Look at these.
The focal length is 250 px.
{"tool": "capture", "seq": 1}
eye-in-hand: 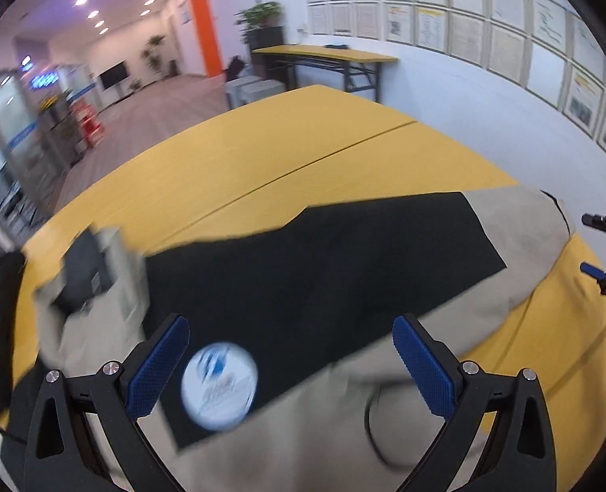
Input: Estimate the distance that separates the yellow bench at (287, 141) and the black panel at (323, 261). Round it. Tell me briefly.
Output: Roughly 12 in in a straight line.
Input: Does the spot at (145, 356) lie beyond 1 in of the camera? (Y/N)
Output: Y
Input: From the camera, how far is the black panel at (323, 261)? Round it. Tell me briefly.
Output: 10 in.
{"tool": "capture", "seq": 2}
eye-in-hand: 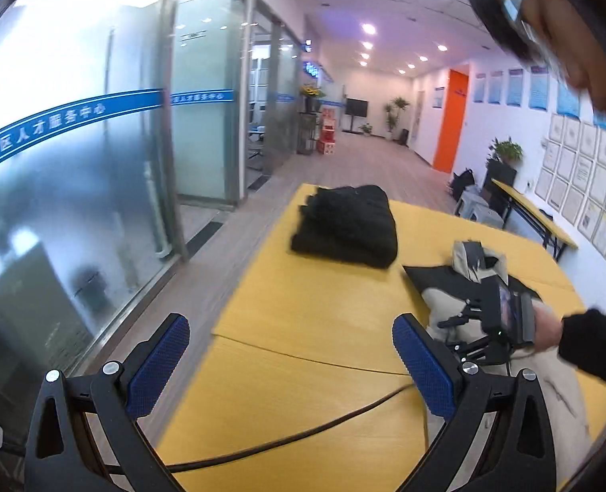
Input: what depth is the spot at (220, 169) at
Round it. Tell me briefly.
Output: About 83 in.
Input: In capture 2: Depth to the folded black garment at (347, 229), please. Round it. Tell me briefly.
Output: That's 22 in.
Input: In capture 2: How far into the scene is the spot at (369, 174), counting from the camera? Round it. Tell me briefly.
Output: Looks like 153 in.
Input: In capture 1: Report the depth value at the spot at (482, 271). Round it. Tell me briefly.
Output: Roughly 9 in from the viewpoint.
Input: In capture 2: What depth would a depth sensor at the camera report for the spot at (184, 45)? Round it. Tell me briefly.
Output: Close to 56 in.
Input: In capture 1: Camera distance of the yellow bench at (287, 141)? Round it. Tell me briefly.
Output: It's about 18 in away.
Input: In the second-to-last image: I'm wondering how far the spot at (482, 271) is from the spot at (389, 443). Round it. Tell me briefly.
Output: Approximately 8 in.
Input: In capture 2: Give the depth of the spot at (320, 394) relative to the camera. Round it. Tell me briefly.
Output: I'd say 12 in.
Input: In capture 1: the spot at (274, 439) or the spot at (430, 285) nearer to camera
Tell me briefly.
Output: The closer one is the spot at (274, 439).
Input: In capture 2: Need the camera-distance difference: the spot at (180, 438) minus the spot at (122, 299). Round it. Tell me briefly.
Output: Looks like -33 in.
